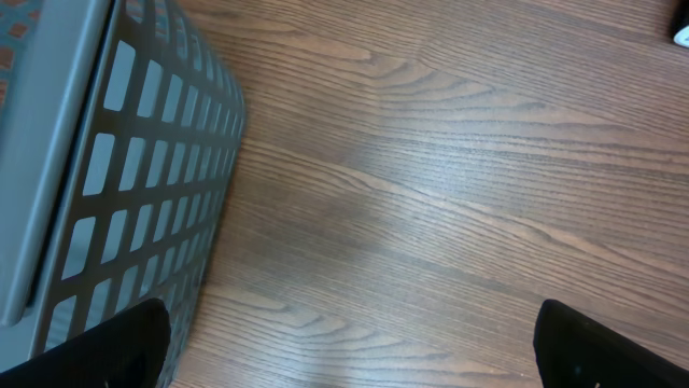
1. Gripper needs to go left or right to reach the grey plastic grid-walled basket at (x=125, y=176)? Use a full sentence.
In the photo, the grey plastic grid-walled basket at (x=125, y=176) is found to the left of the gripper.
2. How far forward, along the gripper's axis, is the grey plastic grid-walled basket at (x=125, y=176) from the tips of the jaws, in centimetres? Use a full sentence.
The approach depth from the fingertips to the grey plastic grid-walled basket at (x=125, y=176) is about 7.9 cm.
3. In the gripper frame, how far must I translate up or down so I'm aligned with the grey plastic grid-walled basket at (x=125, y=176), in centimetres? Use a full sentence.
For the arm to point straight at the grey plastic grid-walled basket at (x=125, y=176), its up/down shift in the gripper's own frame is 0.9 cm up.
